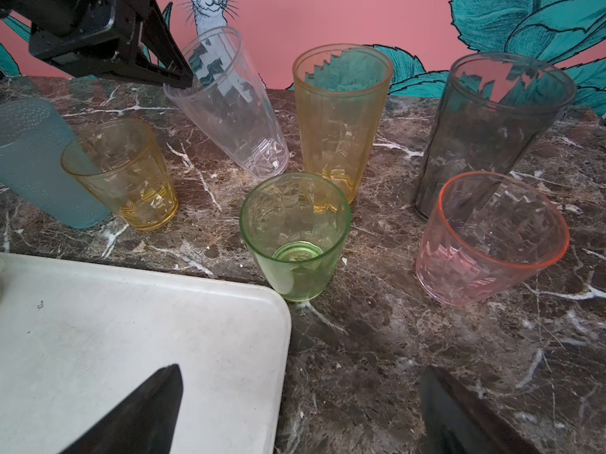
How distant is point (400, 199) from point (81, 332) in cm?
35.9

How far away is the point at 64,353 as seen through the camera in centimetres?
22.4

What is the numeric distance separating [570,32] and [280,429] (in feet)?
1.931

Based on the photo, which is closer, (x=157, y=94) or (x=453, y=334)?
(x=453, y=334)

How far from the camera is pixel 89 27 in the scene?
0.546ft

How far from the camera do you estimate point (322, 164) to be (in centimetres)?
25.5

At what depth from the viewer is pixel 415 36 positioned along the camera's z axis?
410mm

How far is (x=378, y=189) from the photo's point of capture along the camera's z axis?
0.332m

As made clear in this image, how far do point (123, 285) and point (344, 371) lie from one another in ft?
0.757

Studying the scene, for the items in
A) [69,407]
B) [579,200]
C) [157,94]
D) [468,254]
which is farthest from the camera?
[157,94]

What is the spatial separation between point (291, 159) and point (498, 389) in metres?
0.318

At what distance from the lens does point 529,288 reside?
0.827 ft

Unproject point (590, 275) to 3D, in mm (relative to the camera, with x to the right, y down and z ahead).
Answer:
(282, 44, 258)

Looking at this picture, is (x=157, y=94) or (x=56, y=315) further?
(x=157, y=94)

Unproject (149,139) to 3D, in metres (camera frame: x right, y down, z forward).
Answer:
(-0.152, -0.081, 0.254)

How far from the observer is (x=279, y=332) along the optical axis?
230 mm

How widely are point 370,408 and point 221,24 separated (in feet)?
1.781

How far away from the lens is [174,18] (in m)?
0.443

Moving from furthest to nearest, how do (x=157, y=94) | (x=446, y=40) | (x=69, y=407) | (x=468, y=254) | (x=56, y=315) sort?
(x=157, y=94) → (x=446, y=40) → (x=56, y=315) → (x=69, y=407) → (x=468, y=254)

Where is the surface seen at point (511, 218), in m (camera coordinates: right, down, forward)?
(0.173, -0.006, 0.218)

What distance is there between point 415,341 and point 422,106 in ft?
1.191

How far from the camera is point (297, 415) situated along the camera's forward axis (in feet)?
0.648

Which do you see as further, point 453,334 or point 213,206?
point 213,206
